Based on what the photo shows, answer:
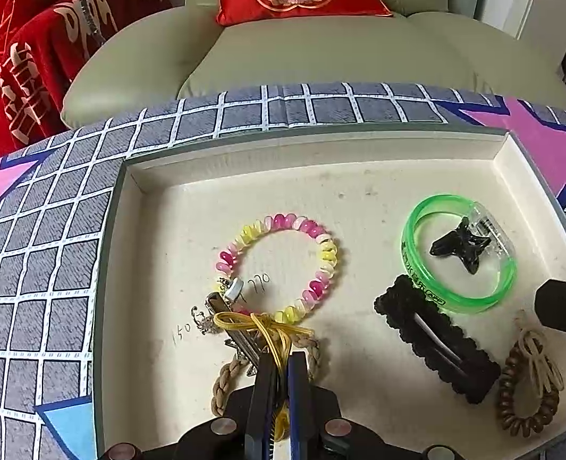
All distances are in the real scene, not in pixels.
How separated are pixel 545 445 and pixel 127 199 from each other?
10.97 inches

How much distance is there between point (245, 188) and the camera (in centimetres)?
21.8

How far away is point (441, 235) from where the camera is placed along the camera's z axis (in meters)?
0.19

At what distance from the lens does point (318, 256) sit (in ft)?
0.61

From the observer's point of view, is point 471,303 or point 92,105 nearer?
point 471,303

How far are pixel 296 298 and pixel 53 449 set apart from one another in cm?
17.9

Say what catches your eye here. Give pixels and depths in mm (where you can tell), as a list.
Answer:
- pale green armchair (335, 57): 503 mm
- yellow elastic band (252, 324)
- cream tray (335, 164): 227 mm

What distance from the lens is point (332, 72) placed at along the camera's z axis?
0.47m

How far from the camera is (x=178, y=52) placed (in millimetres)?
527

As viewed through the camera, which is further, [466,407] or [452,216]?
[452,216]

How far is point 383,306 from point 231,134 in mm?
172

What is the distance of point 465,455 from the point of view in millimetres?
121

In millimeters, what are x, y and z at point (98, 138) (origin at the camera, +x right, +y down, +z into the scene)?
(-177, -95, 275)

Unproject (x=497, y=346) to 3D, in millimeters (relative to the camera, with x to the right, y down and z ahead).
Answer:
(125, 63, 152)

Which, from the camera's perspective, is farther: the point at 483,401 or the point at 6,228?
the point at 6,228

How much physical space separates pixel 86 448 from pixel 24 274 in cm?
14.4

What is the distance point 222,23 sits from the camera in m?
0.67

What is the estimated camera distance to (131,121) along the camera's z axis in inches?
11.07
